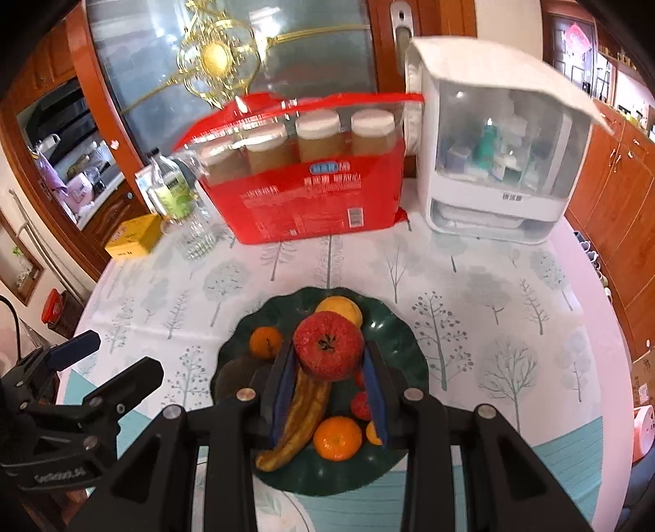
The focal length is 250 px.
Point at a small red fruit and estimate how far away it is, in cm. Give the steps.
Position in the image: (328, 344)
Edge pixels: (298, 326), (357, 366)
Apparent size = sqrt((357 - 298)^2 + (366 - 326)^2) = 71 px
True size ≈ 3.3 cm
Depth = focal length * true size / apparent size = 250 * 3.3 / 71 = 11.6 cm
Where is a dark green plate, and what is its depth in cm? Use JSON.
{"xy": [308, 473], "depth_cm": 19.7}
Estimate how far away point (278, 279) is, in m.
0.367
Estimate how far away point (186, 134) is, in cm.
25.9
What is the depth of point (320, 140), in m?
0.262
